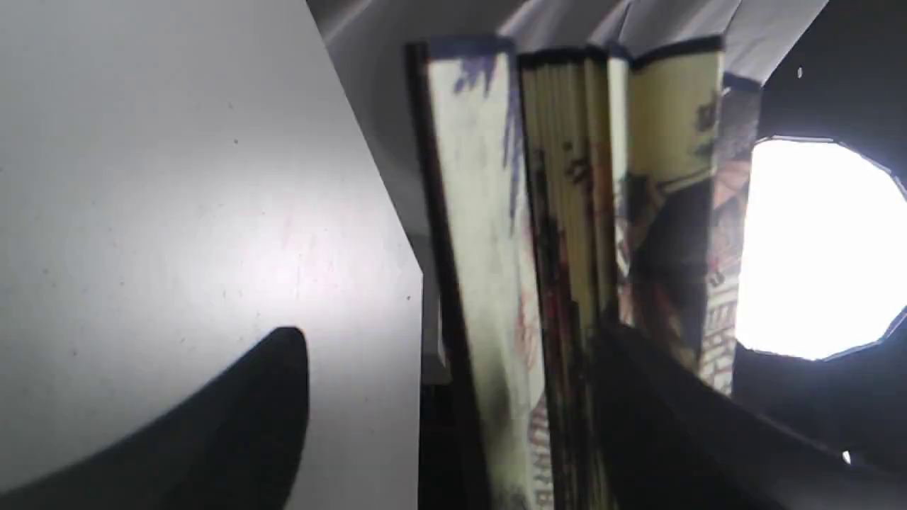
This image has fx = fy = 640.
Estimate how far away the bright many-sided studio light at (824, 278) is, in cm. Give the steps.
Real span ≈ 84.9 cm
Edge pixels: (817, 358), (836, 144)
Span in the image = √((836 - 817)² + (358 - 144)²) = 215 px
Distance from the camera = focal length × real span / span in the image = 640 × 84.9 / 215 = 252.7 cm
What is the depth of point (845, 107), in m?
3.403
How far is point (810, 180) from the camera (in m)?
2.542
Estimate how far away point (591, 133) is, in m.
0.150
